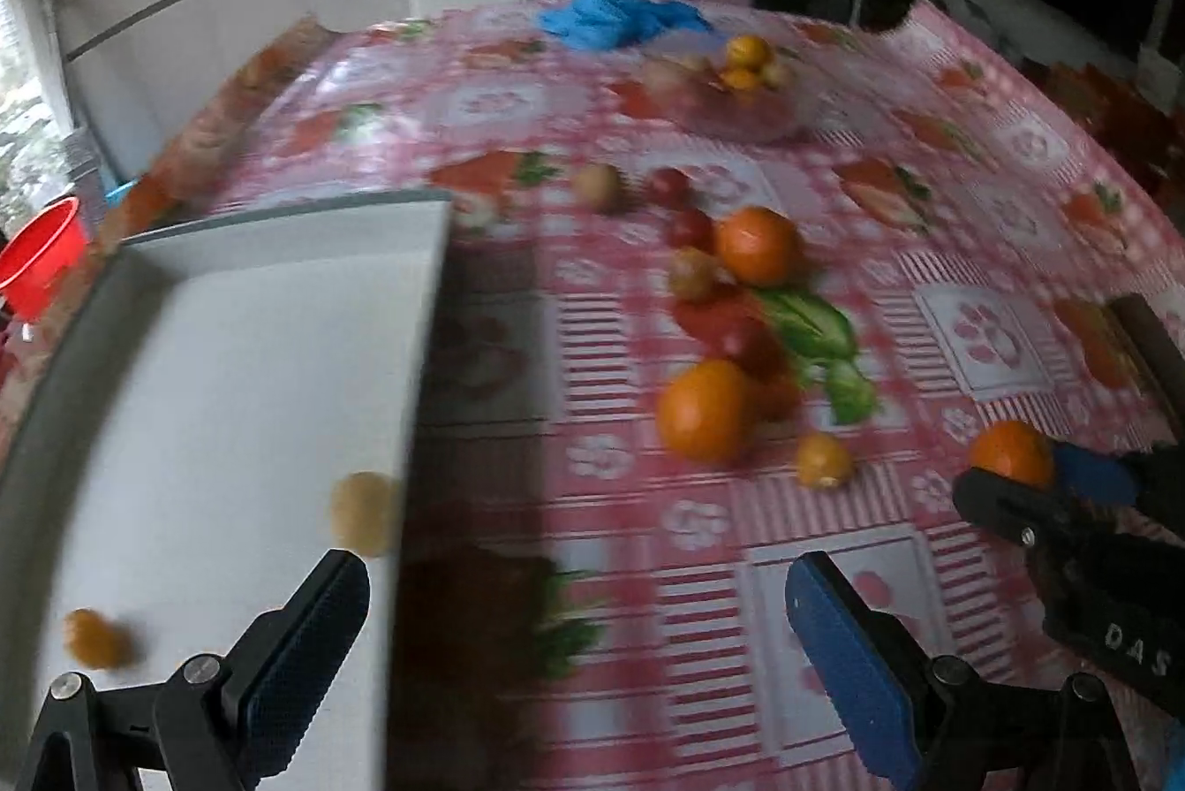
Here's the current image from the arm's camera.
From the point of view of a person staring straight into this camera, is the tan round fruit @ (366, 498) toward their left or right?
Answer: Right.
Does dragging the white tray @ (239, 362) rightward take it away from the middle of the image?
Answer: No.
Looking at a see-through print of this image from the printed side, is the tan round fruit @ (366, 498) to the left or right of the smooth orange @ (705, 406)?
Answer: Left.
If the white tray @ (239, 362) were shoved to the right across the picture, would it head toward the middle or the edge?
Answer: The middle.
